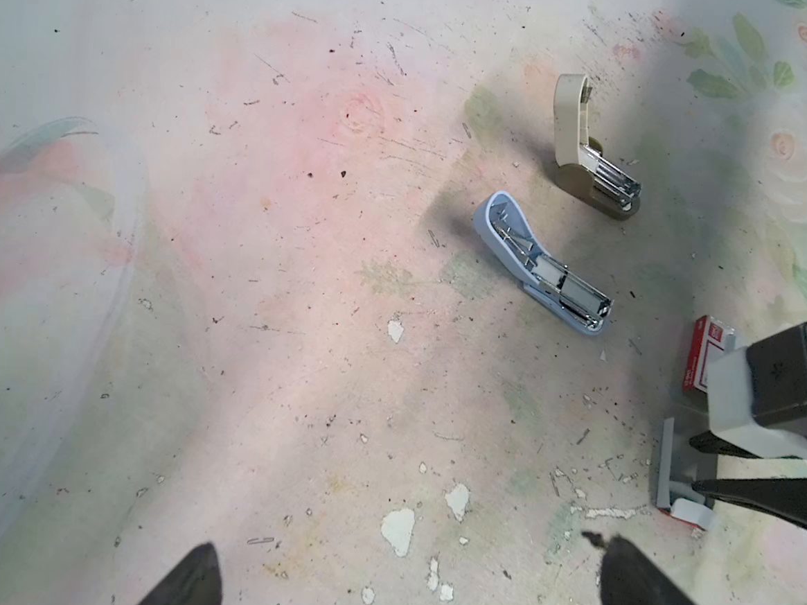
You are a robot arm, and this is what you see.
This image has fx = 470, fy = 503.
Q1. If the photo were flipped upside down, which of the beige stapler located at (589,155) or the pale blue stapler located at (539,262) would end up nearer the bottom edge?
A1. the beige stapler

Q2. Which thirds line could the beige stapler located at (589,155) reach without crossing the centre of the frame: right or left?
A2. right

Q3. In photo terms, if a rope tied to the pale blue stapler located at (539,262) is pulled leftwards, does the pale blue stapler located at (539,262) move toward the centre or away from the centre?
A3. toward the centre

